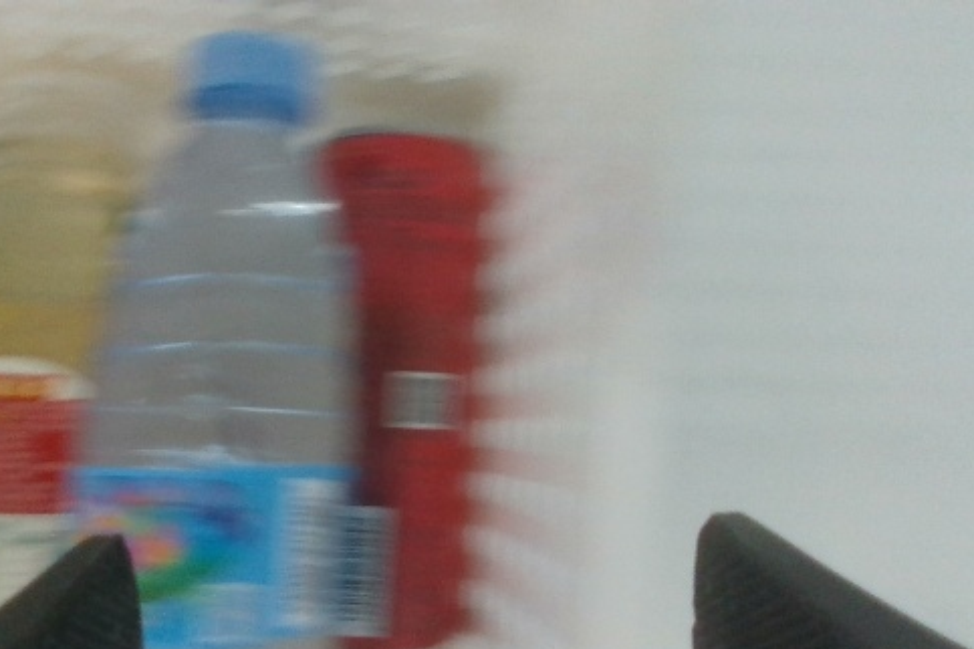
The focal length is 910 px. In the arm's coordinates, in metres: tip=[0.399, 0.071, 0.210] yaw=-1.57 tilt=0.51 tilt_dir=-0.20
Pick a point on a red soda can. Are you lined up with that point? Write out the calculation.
Red soda can: pixel (414, 383)
Spot straight below the gripper: (358, 540)
Error right in the picture ≈ 0.017 m
Error up in the picture ≈ 0.045 m
Picture right, in the arm's axes = (cos(yaw), sin(yaw)) = (cos(-1.57), sin(-1.57)) = (0.001, -1.000)
Picture up, in the arm's axes = (-sin(yaw), cos(yaw)) = (1.000, 0.001)
Move = error right * picture right + error up * picture up = 0.017 * (0.001, -1.000) + 0.045 * (1.000, 0.001) = (0.045, -0.017) m
Goal = tip + move = (0.399, 0.071) + (0.045, -0.017) = (0.444, 0.054) m
Length of the move = sqrt(0.045^2 + (-0.017)^2) = 0.048 m
Lined up (within 0.02 m)? 0.048 >= 0.02, so no
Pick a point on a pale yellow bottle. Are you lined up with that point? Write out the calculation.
Pale yellow bottle: pixel (3, 383)
Spot straight below the gripper: (358, 540)
Error right in the picture ≈ -0.090 m
Error up in the picture ≈ 0.043 m
Picture right, in the arm's axes = (cos(yaw), sin(yaw)) = (cos(-1.57), sin(-1.57)) = (0.001, -1.000)
Picture up, in the arm's axes = (-sin(yaw), cos(yaw)) = (1.000, 0.001)
Move = error right * picture right + error up * picture up = -0.090 * (0.001, -1.000) + 0.043 * (1.000, 0.001) = (0.043, 0.090) m
Goal = tip + move = (0.399, 0.071) + (0.043, 0.090) = (0.442, 0.161) m
Length of the move = sqrt(0.043^2 + 0.090^2) = 0.100 m
Lined up (within 0.02 m)? 0.100 >= 0.02, so no
